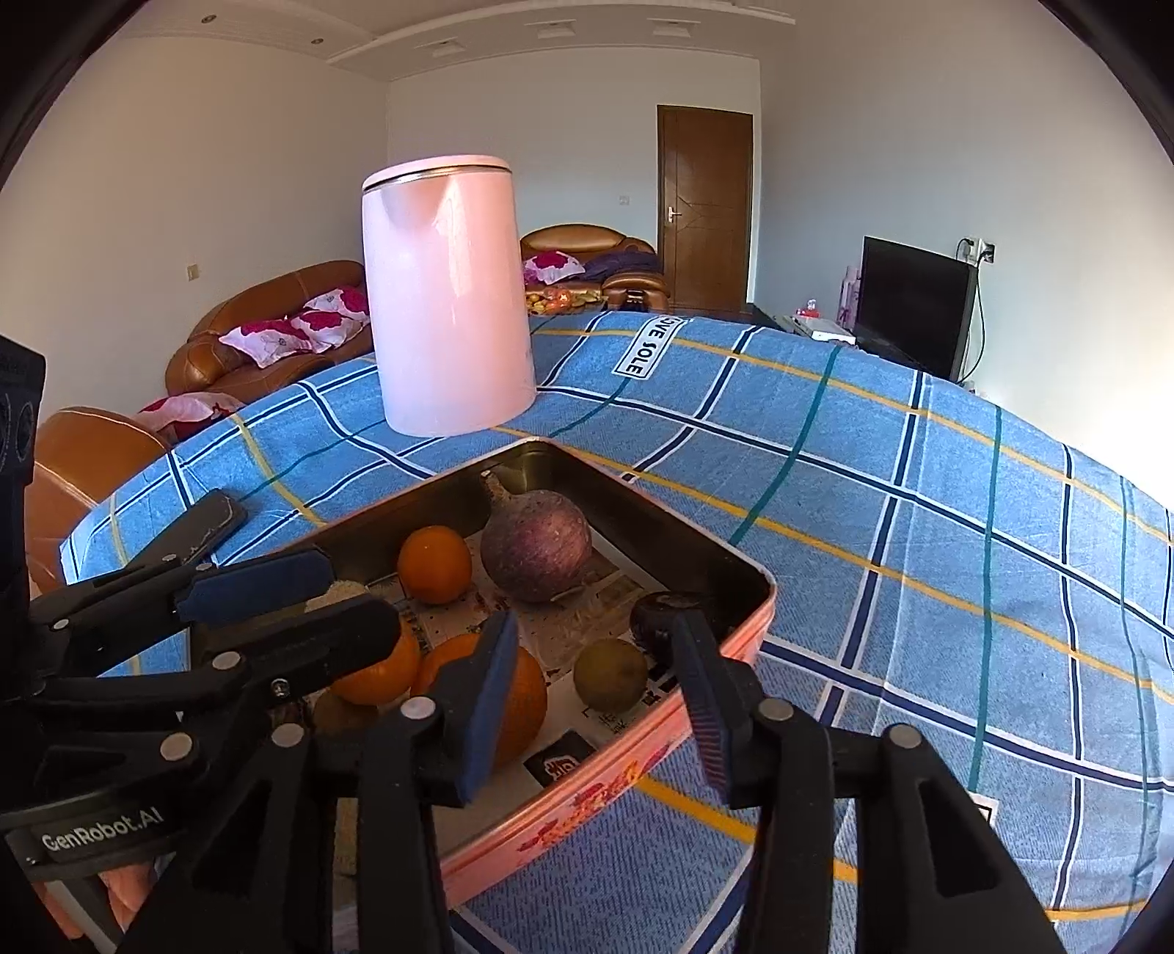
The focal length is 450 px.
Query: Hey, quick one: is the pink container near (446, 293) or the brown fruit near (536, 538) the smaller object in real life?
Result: the brown fruit
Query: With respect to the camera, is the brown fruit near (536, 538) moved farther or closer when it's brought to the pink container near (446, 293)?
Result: farther
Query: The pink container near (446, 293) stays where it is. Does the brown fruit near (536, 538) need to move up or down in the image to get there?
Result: up
